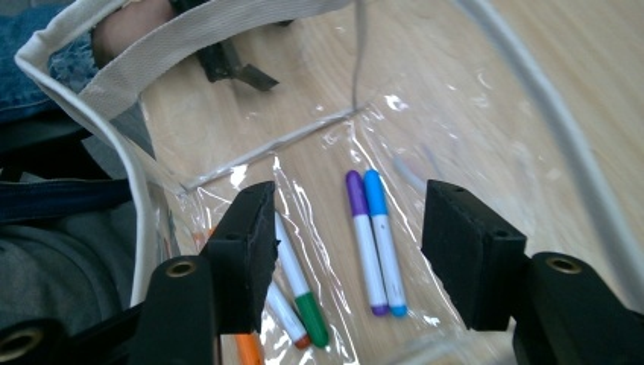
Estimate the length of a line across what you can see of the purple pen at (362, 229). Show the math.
True size ≈ 13.1 cm
Opposite edges: (350, 173), (381, 315)
Size in the image = sqrt((381 - 350)^2 + (315 - 173)^2) = 145 px
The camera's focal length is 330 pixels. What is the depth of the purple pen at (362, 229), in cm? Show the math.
Distance from the camera = focal length * true size / size in the image = 330 * 13.1 / 145 = 29.8 cm
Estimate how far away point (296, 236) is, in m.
0.32
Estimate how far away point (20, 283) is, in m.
0.28
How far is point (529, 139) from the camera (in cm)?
33.6
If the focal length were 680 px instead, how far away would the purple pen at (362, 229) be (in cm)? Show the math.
Distance from the camera = focal length * true size / size in the image = 680 * 13.1 / 145 = 61.4 cm
